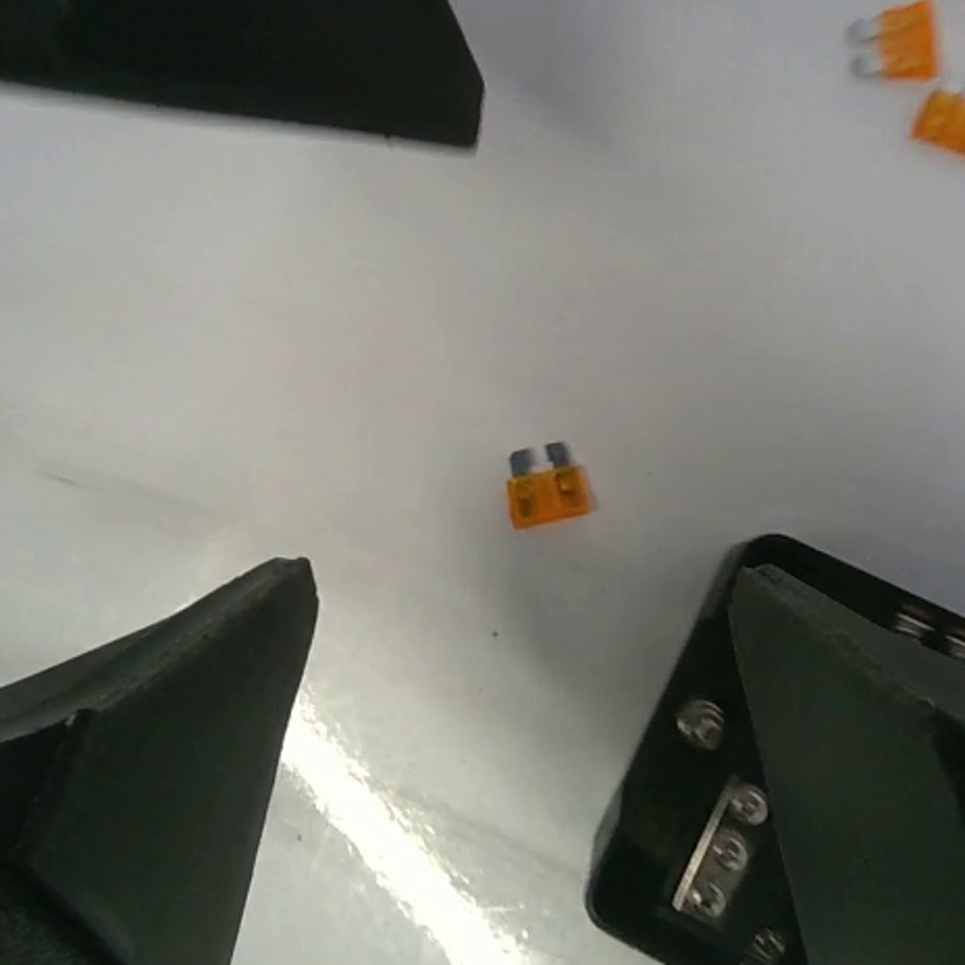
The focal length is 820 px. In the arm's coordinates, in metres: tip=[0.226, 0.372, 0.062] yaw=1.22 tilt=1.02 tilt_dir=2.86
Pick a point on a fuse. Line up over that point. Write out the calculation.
Fuse: pixel (554, 491)
Where the gripper would land: (538, 583)
Error right in the picture ≈ 0.004 m
Error up in the picture ≈ 0.022 m
Picture right, in the arm's axes = (cos(yaw), sin(yaw)) = (cos(1.22), sin(1.22)) = (0.344, 0.939)
Picture up, in the arm's axes = (-sin(yaw), cos(yaw)) = (-0.939, 0.344)
Move = error right × picture right + error up × picture up = 0.004 × (0.344, 0.939) + 0.022 × (-0.939, 0.344) = (-0.019, 0.011) m
New position = tip + move = (0.226, 0.372) + (-0.019, 0.011) = (0.207, 0.383) m
Distance to move = √((-0.019)² + 0.011²) = 0.022 m
Lined up to begin with (within 0.02 m)? 0.022 ≥ 0.02, so no
